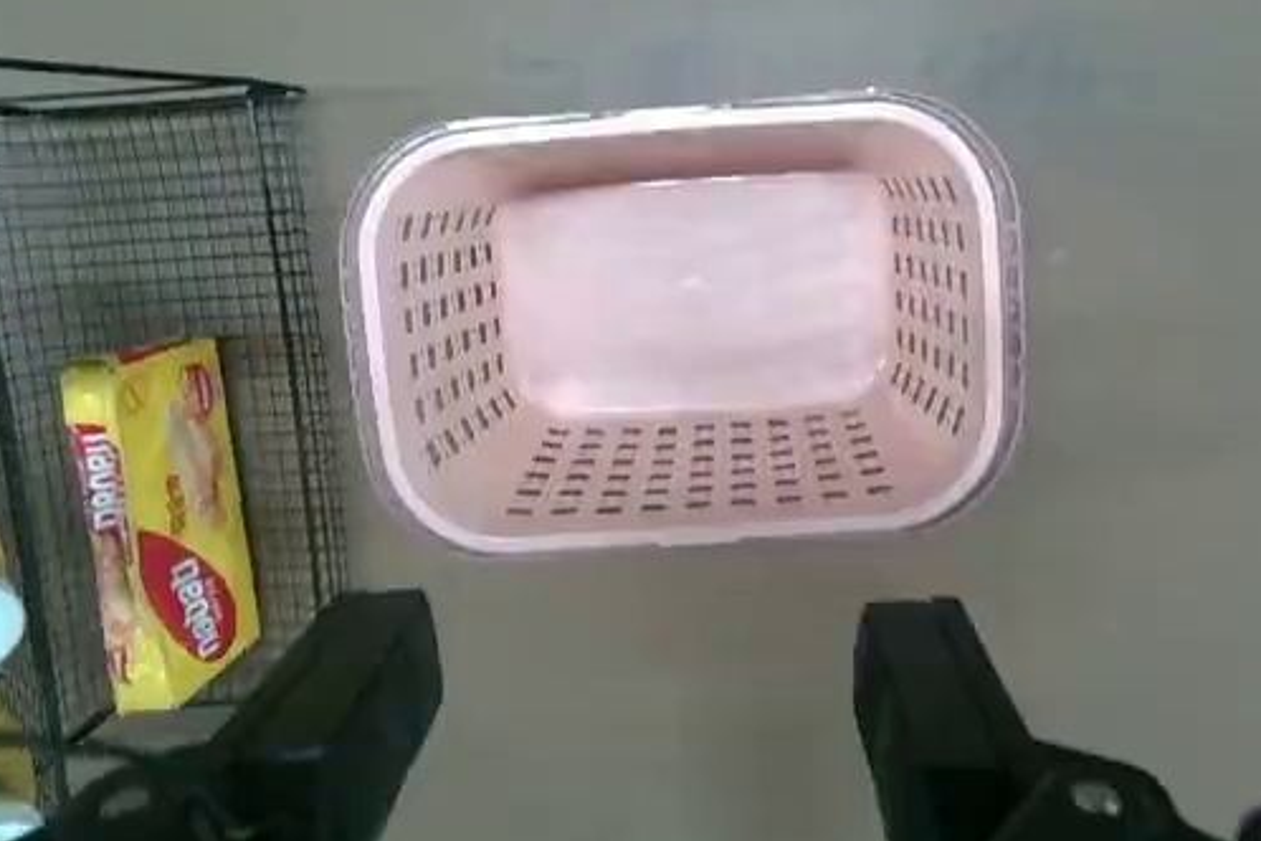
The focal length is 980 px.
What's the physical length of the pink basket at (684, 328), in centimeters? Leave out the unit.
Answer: 29.7
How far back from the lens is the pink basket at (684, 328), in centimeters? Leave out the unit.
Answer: 60.3
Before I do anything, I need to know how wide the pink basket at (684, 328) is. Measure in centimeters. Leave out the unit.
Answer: 19.6
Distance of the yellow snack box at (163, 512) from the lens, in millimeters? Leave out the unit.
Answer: 555
